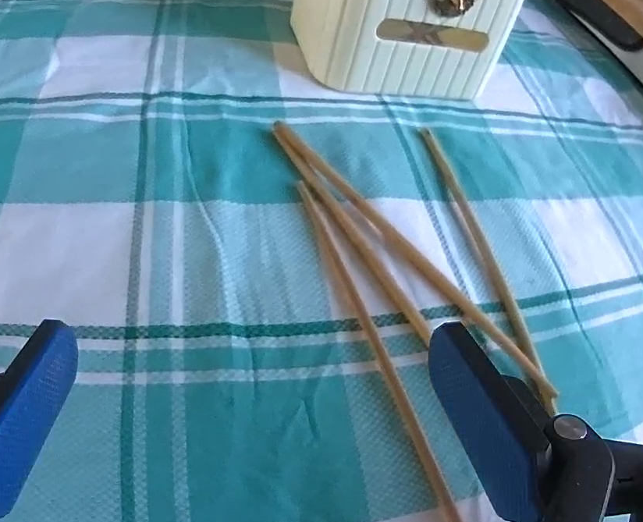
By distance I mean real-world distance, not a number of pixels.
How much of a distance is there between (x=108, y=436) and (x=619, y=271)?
33.6 centimetres

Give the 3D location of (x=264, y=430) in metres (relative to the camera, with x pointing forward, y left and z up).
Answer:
(0.196, 0.022, -0.072)

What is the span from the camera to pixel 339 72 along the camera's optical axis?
1.096ft

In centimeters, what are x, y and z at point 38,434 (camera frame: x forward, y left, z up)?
(8.6, 5.8, -3.9)

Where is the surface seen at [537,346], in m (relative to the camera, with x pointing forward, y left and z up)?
(0.253, -0.123, -0.051)

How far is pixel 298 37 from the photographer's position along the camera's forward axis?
37.3 cm

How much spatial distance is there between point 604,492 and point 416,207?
0.239 meters

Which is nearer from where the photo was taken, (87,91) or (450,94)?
(87,91)

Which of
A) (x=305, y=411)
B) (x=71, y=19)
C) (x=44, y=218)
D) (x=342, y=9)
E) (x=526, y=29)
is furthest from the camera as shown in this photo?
(x=526, y=29)

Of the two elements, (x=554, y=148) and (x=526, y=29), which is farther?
(x=526, y=29)

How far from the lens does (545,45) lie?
0.499 m

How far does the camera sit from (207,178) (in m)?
0.268

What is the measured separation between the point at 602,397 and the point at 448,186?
17.0cm

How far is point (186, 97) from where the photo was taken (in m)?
0.305

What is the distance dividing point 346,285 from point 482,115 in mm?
219

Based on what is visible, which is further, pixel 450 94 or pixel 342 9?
pixel 450 94

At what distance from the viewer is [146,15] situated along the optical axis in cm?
35.8

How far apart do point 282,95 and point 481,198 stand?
0.517 feet

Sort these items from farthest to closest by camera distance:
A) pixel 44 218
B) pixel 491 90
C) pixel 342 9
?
1. pixel 491 90
2. pixel 342 9
3. pixel 44 218

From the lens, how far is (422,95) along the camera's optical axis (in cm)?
36.6

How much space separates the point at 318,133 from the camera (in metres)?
0.312

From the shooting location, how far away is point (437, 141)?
1.087 ft

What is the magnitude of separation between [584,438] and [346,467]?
134 millimetres
